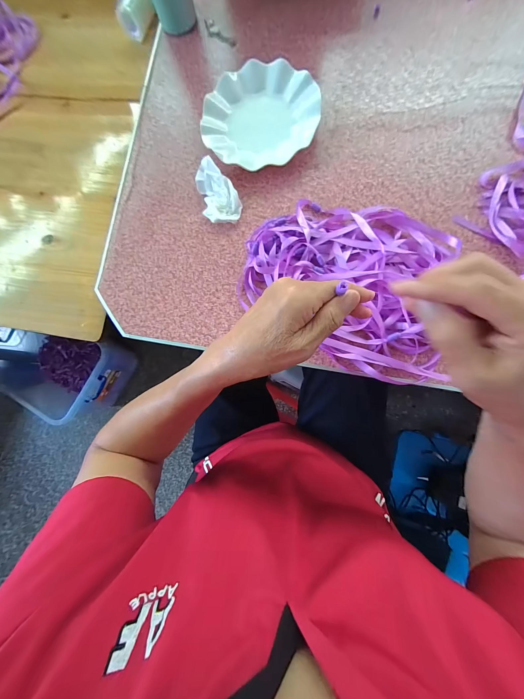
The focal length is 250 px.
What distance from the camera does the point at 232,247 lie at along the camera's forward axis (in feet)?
1.301

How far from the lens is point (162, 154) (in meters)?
0.423

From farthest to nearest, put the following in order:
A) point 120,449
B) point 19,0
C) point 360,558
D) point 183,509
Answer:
point 19,0, point 120,449, point 183,509, point 360,558

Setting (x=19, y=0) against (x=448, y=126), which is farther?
(x=19, y=0)

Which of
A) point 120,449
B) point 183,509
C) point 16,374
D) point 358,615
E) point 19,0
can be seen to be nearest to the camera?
point 358,615

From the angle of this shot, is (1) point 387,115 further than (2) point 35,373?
No

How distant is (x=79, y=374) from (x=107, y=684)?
1.169 m

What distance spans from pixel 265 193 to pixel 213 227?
0.099m

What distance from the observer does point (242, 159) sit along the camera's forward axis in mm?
391

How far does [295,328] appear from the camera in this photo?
19.8 cm

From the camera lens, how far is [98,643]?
5.77 inches

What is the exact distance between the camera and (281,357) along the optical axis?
0.663 feet

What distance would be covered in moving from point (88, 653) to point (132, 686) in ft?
0.105

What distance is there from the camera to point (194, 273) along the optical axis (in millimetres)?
398

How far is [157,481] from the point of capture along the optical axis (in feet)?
1.072

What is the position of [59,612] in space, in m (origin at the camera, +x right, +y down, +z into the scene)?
(-0.122, 0.159, 0.152)

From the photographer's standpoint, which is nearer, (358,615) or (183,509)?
(358,615)

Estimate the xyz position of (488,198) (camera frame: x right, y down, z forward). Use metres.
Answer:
(0.325, -0.217, 0.361)

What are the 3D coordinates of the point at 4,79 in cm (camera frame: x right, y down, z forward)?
(-50.4, -52.9, 49.2)

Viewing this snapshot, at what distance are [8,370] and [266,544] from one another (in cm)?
135.2

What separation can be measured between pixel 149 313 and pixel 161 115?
346 mm

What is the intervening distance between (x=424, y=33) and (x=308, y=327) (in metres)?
0.573

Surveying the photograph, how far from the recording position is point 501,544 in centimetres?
26.1
